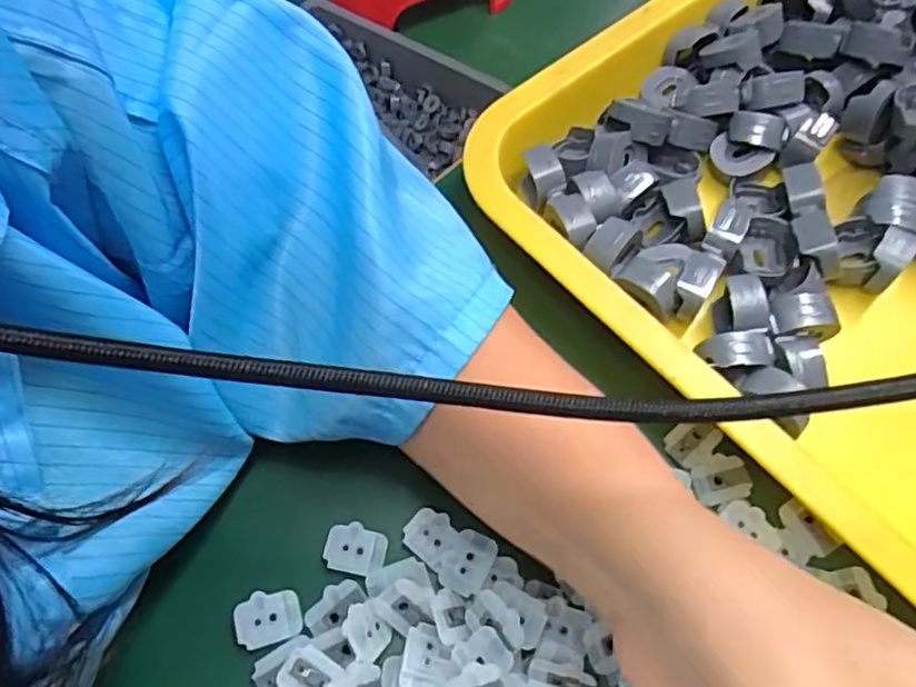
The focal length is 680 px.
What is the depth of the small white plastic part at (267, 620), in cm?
23.6
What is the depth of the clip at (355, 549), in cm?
24.8
